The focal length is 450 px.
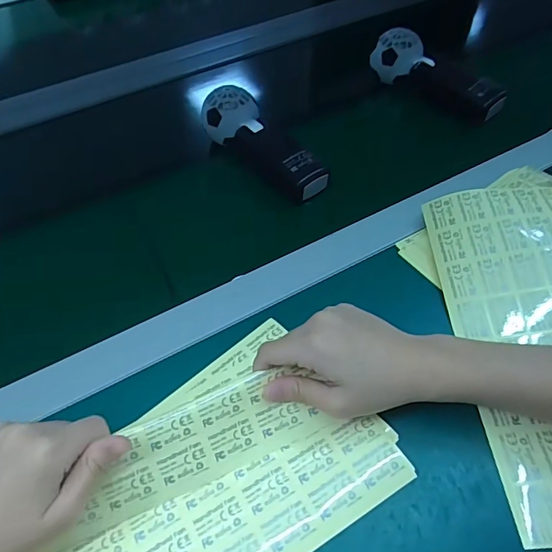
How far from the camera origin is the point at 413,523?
0.270m

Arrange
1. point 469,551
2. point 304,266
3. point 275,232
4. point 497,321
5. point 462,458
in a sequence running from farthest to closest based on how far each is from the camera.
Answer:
point 275,232 > point 304,266 > point 497,321 > point 462,458 > point 469,551

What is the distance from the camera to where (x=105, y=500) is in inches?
10.64

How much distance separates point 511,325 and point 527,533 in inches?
5.54

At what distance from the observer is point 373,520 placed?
0.890 feet

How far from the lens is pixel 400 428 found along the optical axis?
303 mm

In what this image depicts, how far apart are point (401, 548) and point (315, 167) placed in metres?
0.321

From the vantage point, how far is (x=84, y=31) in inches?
35.71

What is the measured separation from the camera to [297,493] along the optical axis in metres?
0.280

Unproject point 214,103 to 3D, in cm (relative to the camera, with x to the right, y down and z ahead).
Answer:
(-6.6, -18.4, 47.9)

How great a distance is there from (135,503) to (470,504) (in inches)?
8.10

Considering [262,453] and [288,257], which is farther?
[288,257]

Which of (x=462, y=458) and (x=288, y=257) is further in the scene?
(x=288, y=257)

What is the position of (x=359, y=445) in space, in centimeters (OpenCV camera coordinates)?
(5.5, 11.2, 29.6)

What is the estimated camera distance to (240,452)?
0.969 feet

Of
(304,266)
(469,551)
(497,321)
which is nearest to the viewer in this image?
(469,551)

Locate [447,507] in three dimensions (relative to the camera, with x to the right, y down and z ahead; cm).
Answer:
(10.5, 14.2, 27.4)

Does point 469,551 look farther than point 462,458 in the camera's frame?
No

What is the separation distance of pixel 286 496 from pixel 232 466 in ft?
0.131

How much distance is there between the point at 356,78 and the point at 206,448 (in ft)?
1.658

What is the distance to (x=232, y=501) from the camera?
280 millimetres

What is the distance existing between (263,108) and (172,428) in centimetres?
50.2

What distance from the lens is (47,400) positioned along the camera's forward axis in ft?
1.076
